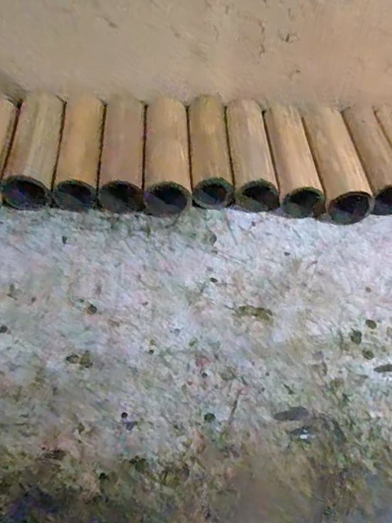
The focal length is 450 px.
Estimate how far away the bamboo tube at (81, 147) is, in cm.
59.2
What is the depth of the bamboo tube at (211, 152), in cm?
60.5
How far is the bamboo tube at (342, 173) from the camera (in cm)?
60.7
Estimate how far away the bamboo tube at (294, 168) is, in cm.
59.7
